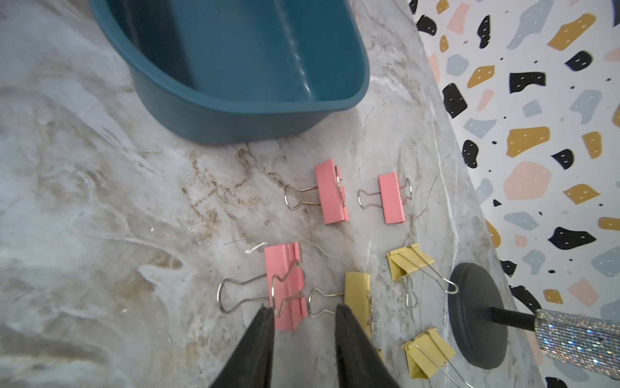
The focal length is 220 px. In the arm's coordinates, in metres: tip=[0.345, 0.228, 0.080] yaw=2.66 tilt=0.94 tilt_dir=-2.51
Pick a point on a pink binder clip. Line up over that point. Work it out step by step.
Pink binder clip: pixel (285, 285)
Going straight down, the gripper lands at: (256, 301)
Gap right in the picture ≈ 0.015 m
Gap up in the picture ≈ 0.009 m
Picture right, in the arm's axes = (cos(yaw), sin(yaw)) = (cos(2.66), sin(2.66)) = (-0.886, 0.463)
Picture up, in the arm's axes = (-sin(yaw), cos(yaw)) = (-0.463, -0.886)
Move = gap right × picture right + gap up × picture up = 0.015 × (-0.886, 0.463) + 0.009 × (-0.463, -0.886) = (-0.017, -0.001) m
New position = tip + move = (0.345, 0.228) + (-0.017, -0.001) = (0.328, 0.227) m
Distance to move = √((-0.017)² + (-0.001)²) = 0.017 m
Lined up before moving (within 0.02 m)? 0.017 < 0.02, so yes
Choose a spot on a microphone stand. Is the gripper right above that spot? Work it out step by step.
Microphone stand: pixel (476, 319)
Going straight down, the gripper lands at: (256, 301)
Gap right in the picture ≈ 0.260 m
Gap up in the picture ≈ -0.027 m
Picture right, in the arm's axes = (cos(yaw), sin(yaw)) = (cos(2.66), sin(2.66)) = (-0.886, 0.463)
Picture up, in the arm's axes = (-sin(yaw), cos(yaw)) = (-0.463, -0.886)
Move = gap right × picture right + gap up × picture up = 0.260 × (-0.886, 0.463) + (-0.027) × (-0.463, -0.886) = (-0.218, 0.144) m
New position = tip + move = (0.345, 0.228) + (-0.218, 0.144) = (0.127, 0.372) m
Distance to move = √((-0.218)² + 0.144²) = 0.261 m
Lined up (within 0.02 m)? 0.261 ≥ 0.02, so no
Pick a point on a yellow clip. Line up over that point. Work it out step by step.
Yellow clip: pixel (357, 292)
Going straight down, the gripper lands at: (256, 301)
Gap right in the picture ≈ 0.081 m
Gap up in the picture ≈ 0.004 m
Picture right, in the arm's axes = (cos(yaw), sin(yaw)) = (cos(2.66), sin(2.66)) = (-0.886, 0.463)
Picture up, in the arm's axes = (-sin(yaw), cos(yaw)) = (-0.463, -0.886)
Move = gap right × picture right + gap up × picture up = 0.081 × (-0.886, 0.463) + 0.004 × (-0.463, -0.886) = (-0.074, 0.034) m
New position = tip + move = (0.345, 0.228) + (-0.074, 0.034) = (0.271, 0.262) m
Distance to move = √((-0.074)² + 0.034²) = 0.081 m
Lined up before moving (within 0.02 m)? 0.081 ≥ 0.02, so no
